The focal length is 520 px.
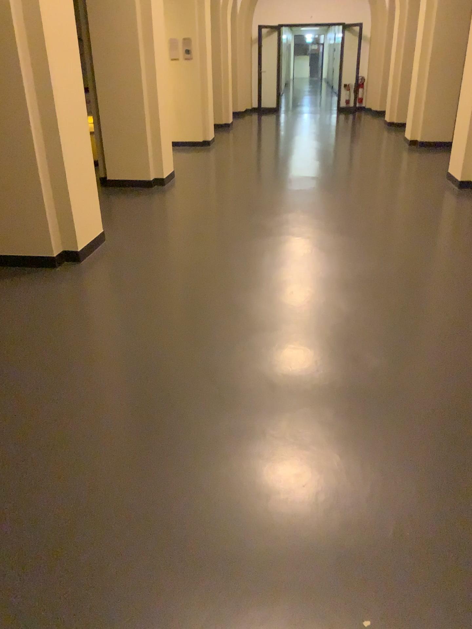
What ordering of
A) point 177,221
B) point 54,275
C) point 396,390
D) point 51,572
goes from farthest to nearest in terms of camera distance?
point 177,221 > point 54,275 > point 396,390 > point 51,572

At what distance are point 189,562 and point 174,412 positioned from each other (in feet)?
2.49

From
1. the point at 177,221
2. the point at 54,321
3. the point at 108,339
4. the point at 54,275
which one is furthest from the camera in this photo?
the point at 177,221

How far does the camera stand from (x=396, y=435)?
2.11 meters

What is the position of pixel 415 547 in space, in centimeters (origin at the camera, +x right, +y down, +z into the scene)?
(56, 75, 163)

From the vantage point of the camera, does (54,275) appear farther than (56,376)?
Yes

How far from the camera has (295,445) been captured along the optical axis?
2.07 metres

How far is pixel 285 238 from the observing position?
4.36 metres

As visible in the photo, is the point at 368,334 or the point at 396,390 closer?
the point at 396,390

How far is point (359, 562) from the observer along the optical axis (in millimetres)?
1578

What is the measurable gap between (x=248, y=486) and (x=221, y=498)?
111mm

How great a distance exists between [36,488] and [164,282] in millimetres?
1921

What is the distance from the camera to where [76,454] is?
2020mm

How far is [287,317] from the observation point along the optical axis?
10.1 ft

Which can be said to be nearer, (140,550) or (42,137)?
(140,550)

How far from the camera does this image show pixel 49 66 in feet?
11.3

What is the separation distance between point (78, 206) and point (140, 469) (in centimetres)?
265

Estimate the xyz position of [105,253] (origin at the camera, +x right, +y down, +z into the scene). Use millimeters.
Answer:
(-1031, -435, 4160)

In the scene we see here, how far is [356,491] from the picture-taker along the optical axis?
1836mm

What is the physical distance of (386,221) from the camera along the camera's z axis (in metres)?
4.77

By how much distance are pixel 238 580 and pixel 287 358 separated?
4.19 ft

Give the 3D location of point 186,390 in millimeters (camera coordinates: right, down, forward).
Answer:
(-223, 384, 2410)

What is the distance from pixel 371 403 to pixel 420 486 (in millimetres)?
506
